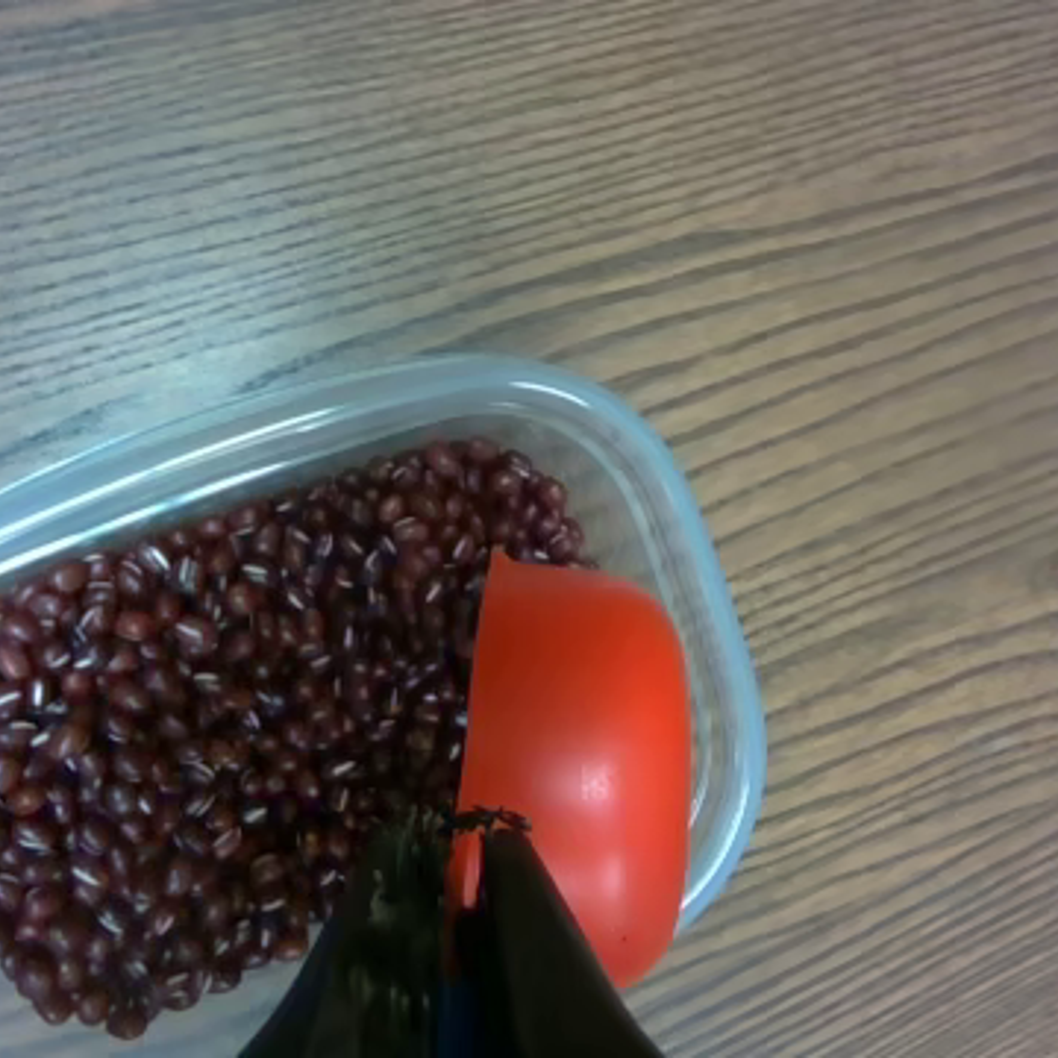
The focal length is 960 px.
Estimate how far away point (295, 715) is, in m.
0.194
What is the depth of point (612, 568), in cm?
20.2
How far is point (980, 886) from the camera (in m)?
0.275
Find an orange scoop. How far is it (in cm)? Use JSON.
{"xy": [580, 736], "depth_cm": 12.0}
